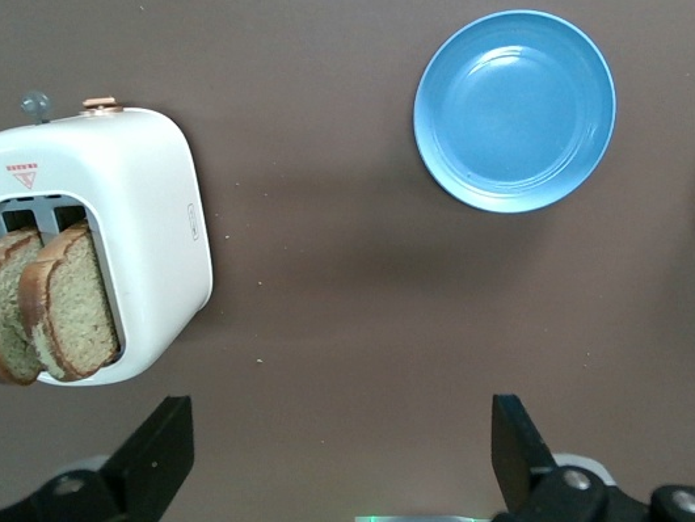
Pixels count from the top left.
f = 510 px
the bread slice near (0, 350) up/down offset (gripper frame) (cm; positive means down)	5
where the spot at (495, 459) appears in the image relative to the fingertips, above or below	below
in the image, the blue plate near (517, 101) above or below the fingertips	above
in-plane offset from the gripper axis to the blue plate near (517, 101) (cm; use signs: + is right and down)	15, -14
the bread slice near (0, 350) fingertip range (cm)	33
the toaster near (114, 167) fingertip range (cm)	32
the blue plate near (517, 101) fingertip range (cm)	42
